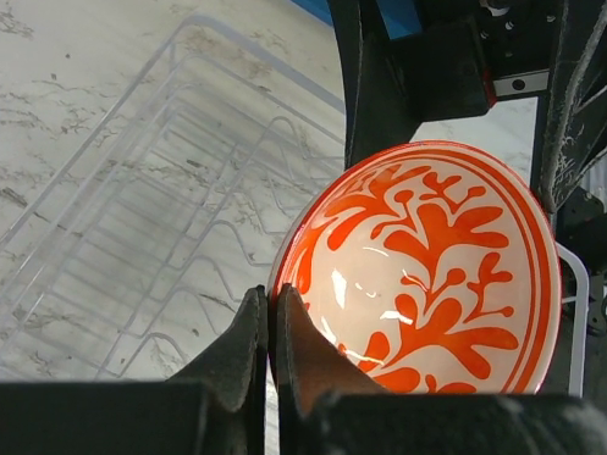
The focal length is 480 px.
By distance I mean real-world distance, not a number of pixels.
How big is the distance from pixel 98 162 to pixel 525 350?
0.352 m

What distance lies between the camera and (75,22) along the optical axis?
445 mm

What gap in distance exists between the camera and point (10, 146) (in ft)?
1.229

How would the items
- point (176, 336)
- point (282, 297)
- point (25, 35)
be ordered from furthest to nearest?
point (25, 35), point (176, 336), point (282, 297)

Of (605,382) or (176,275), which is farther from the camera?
(605,382)

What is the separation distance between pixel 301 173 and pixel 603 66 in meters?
0.322

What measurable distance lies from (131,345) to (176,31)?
321 millimetres

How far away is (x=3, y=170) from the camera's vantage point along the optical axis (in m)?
0.365

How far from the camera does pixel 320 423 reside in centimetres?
3.5

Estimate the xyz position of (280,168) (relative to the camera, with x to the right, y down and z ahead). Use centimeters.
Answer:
(-2.4, -5.8, 47.8)

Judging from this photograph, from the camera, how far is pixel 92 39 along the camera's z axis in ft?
1.462

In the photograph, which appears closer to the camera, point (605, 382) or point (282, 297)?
point (282, 297)

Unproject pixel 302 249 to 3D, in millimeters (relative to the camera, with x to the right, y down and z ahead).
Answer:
(-1, 7, 161)

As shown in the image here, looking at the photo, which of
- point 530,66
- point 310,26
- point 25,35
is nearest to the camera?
point 530,66

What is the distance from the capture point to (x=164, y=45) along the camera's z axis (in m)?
0.467

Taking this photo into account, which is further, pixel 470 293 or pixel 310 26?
pixel 310 26

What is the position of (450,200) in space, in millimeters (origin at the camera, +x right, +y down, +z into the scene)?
(54, -10, 181)

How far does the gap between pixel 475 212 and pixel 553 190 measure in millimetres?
27

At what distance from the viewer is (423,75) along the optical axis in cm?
25.9

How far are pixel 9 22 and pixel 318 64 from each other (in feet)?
1.032

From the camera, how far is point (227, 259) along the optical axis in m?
0.416

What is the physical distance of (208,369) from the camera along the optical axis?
0.272 feet

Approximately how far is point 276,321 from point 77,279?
290 millimetres
